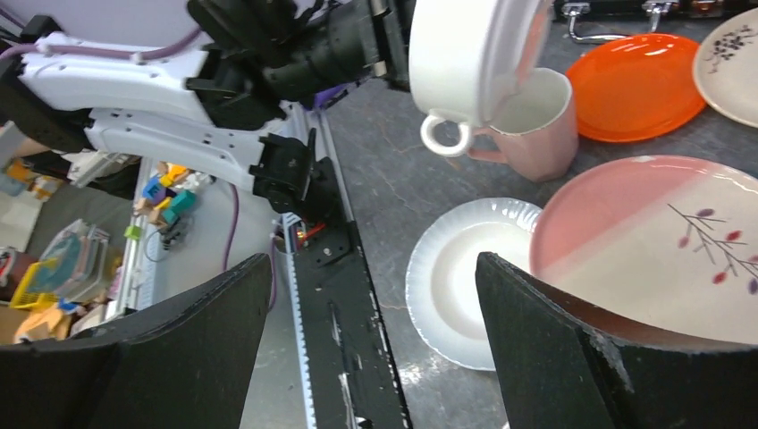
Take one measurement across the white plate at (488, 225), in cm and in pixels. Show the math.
Actual size ~ 17.8 cm
Opposite edges: (438, 353), (491, 198)
Size in pixels = sqrt((491 - 438)**2 + (353 - 198)**2) = 164 px
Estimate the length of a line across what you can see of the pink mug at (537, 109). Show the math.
Actual size ~ 10.6 cm
Opposite edges: (514, 170), (552, 71)
Size in pixels = sqrt((552 - 514)**2 + (170 - 71)**2) = 106 px
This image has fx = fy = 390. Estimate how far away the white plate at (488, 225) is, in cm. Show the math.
Depth = focal length * actual size / size in pixels = 390 * 17.8 / 164 = 42.3 cm
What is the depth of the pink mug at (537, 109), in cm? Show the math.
Depth = focal length * actual size / size in pixels = 390 * 10.6 / 106 = 39.0 cm
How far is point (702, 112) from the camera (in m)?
0.397
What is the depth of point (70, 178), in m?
1.257
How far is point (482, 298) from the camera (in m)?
0.142
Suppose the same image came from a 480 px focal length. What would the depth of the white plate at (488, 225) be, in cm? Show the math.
Depth = focal length * actual size / size in pixels = 480 * 17.8 / 164 = 52.1 cm
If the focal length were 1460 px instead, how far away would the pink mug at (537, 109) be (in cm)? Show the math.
Depth = focal length * actual size / size in pixels = 1460 * 10.6 / 106 = 146.0 cm
